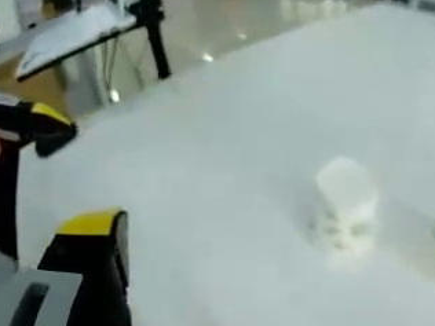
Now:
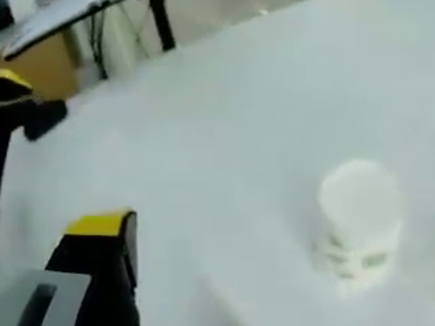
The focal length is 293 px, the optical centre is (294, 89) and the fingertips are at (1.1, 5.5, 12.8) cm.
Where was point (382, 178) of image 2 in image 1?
[361, 175]
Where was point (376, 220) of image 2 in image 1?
[359, 213]
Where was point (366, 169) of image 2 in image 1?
[350, 166]
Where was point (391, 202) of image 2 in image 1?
[371, 198]
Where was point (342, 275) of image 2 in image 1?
[330, 262]
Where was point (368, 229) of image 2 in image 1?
[352, 220]
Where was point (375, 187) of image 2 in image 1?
[357, 183]
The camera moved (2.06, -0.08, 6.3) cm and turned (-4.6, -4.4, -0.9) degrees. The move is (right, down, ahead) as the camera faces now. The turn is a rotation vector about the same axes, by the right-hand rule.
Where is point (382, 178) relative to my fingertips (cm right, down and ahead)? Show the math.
In image 1: (361, 175)
Lens distortion: small
Without the rotation = (361, 175) rotated by (4.6, 4.4, 0.9) degrees = (382, 153)
Parallax in y = 153 - 178 = -25 px
Pixels from centre = 153 - 89 = 64 px
Depth = (focal length · move down - pixels from centre · move ahead) / parallax = (293 · (-0.08) - 64 · 6.3) / (-25) = (-23.44 - 403.2) / (-25) = -426.64 / (-25) = 17.1 cm
Right of the camera ≈ 5.4 cm
Down from the camera ≈ 5.6 cm
Offset = (right, down, depth) - fingertips = (5.4, 5.6, 17.1) - (1.1, 5.5, 12.8) = (4.3, 0.1, 4.3) cm
Between the fingers? no
